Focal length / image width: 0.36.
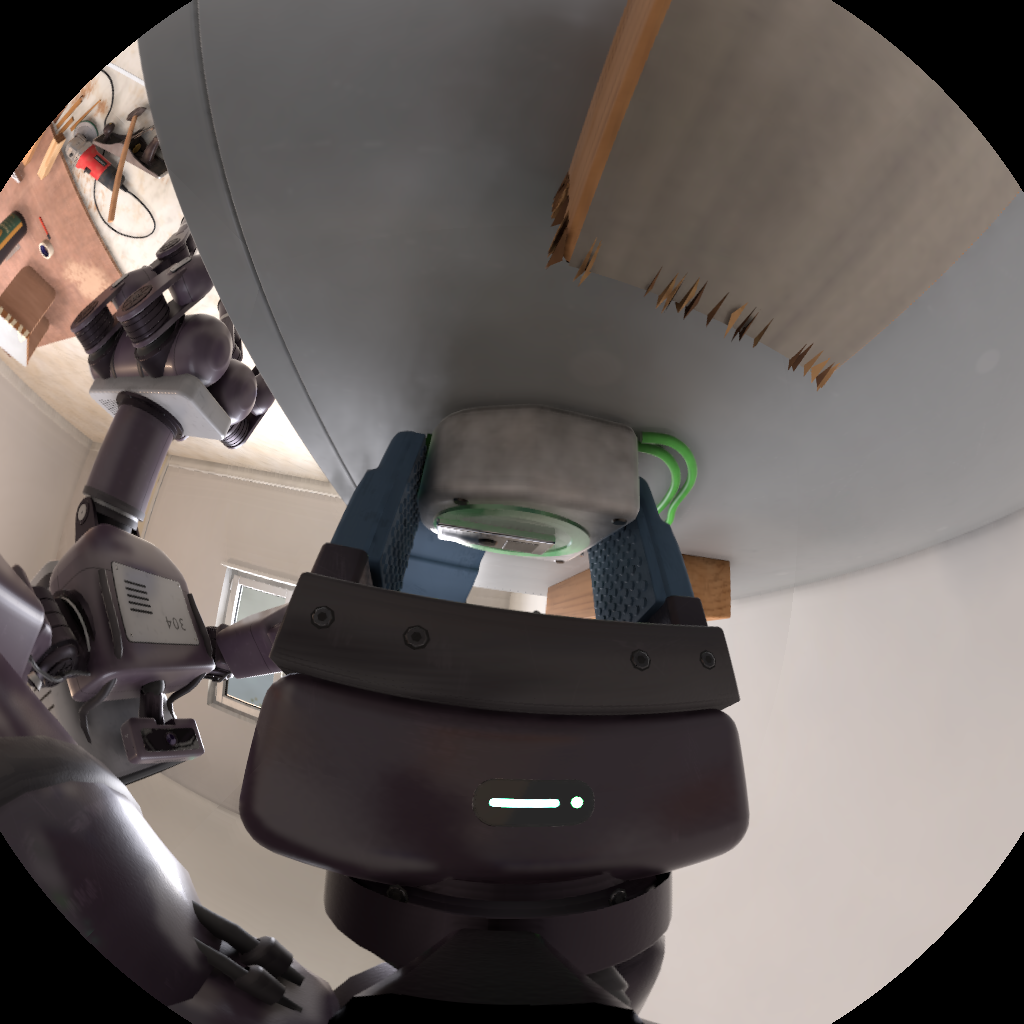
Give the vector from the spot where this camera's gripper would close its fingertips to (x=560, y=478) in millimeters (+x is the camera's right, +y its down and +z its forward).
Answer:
(12, -2, -34)

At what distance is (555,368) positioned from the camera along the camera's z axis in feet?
0.301

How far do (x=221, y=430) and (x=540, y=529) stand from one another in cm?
77.1

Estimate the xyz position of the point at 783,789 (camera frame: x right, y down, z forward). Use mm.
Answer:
(303, 310, 239)

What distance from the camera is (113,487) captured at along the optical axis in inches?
14.96

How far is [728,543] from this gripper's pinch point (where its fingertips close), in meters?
0.163

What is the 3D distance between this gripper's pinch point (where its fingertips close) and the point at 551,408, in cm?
3.7

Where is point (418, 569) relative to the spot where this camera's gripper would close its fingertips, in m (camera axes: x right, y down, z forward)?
(-0.046, 0.034, 0.037)

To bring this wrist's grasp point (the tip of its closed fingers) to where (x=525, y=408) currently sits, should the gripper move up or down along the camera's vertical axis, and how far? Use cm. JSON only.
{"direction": "up", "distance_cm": 2.4}

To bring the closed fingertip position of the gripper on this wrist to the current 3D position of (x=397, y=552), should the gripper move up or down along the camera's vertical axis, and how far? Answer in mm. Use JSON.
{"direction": "down", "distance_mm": 18}

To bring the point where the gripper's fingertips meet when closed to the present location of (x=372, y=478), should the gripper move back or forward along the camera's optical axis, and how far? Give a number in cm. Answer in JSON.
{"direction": "back", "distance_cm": 3.7}

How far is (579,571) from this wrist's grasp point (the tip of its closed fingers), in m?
0.218

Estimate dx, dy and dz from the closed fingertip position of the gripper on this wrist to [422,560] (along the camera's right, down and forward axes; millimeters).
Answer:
(-43, 30, 35)

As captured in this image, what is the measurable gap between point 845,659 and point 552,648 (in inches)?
15.14

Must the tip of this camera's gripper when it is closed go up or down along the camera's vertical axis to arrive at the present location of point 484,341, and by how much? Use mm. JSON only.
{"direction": "up", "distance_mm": 36}

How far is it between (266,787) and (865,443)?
187mm

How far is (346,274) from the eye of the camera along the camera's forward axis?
0.065 m

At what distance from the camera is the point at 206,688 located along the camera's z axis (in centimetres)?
175.4

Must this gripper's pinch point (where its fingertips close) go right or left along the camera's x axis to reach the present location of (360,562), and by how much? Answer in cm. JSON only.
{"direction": "left", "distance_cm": 3.4}

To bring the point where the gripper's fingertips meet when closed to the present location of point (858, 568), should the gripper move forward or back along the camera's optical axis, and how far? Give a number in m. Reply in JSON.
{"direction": "forward", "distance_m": 0.104}
